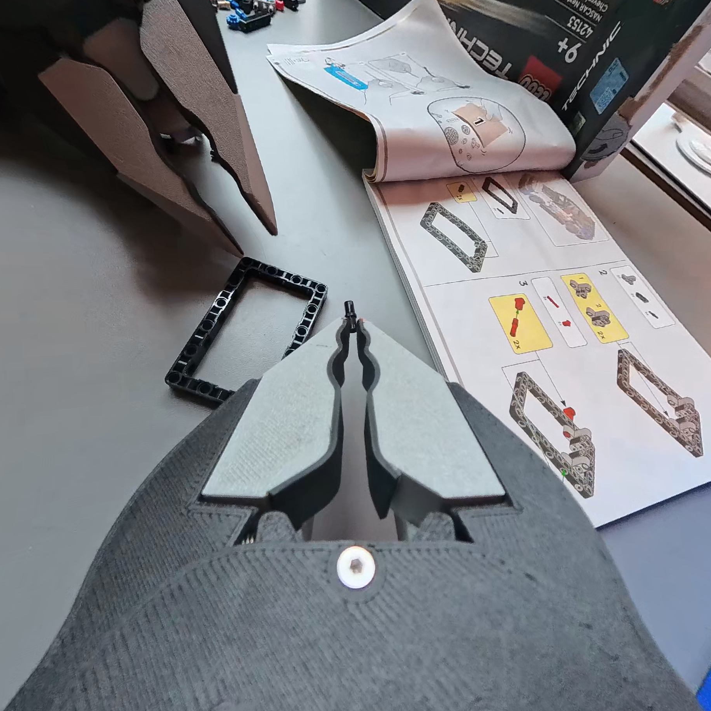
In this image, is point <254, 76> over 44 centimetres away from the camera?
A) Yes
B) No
B

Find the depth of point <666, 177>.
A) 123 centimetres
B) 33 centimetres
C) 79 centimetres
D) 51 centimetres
B

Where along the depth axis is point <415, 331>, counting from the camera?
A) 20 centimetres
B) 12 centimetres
A

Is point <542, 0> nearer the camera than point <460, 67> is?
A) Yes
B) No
A

